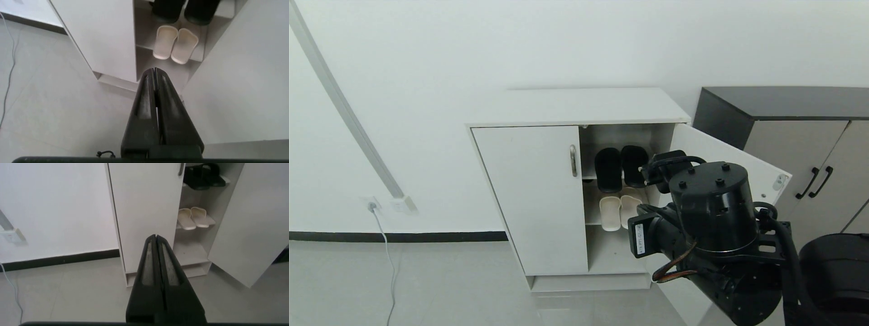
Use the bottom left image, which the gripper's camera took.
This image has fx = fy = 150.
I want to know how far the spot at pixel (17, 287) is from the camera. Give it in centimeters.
92.0 centimeters.
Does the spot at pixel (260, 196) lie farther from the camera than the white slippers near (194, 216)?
No
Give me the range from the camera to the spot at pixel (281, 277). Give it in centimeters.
About 94.8 centimeters.
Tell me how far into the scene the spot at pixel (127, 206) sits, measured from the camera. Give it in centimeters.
Around 53.7 centimeters.
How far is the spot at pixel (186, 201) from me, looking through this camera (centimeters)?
Its depth is about 90.7 centimeters.
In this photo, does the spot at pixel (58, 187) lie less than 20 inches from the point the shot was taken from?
No
